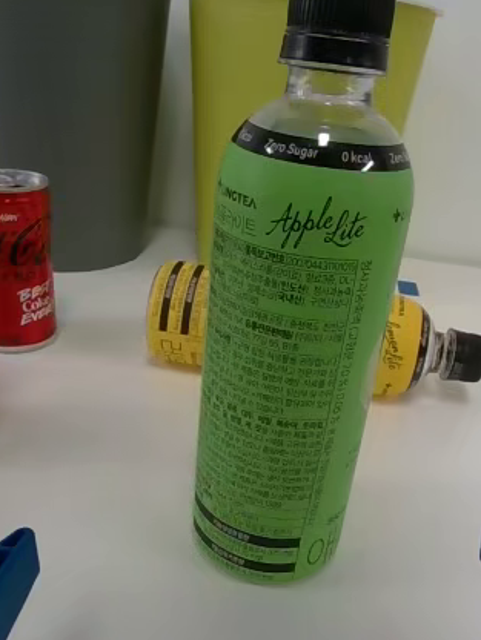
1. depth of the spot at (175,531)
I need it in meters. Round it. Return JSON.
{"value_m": 0.26}
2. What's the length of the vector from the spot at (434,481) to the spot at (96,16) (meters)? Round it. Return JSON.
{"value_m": 0.38}
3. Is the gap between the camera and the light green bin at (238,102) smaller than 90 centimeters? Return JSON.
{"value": true}
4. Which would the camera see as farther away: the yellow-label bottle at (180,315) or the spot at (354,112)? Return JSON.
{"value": "yellow-label bottle at (180,315)"}
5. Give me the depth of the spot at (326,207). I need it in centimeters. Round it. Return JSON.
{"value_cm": 17}
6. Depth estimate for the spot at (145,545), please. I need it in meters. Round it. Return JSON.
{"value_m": 0.25}
